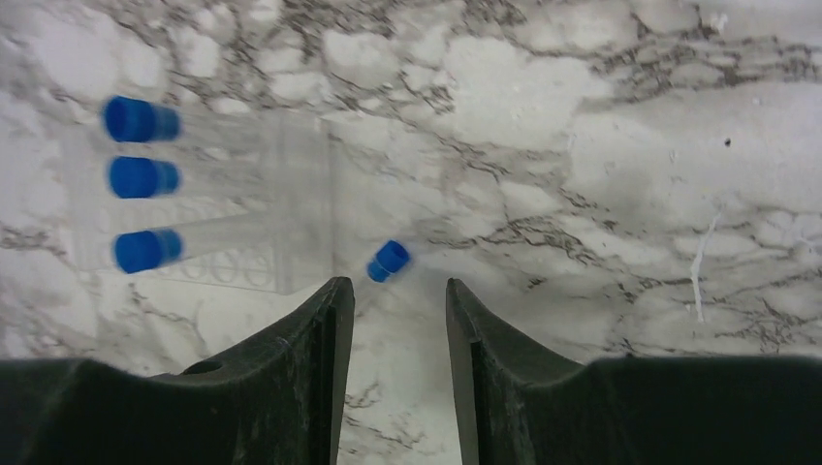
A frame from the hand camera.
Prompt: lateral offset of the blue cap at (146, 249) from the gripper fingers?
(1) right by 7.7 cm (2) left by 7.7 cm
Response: 2

